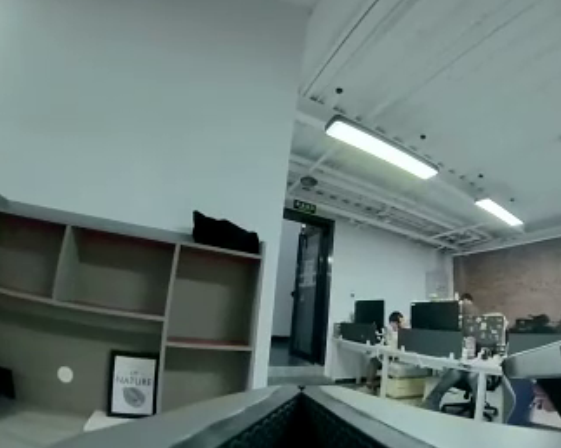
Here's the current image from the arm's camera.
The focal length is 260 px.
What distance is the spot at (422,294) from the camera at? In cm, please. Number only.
442.9
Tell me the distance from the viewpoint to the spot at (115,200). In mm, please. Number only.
778
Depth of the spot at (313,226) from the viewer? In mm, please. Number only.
4430
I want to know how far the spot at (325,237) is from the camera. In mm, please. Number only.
4172
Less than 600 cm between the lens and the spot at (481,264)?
yep
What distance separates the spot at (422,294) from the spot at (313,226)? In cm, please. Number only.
250.3
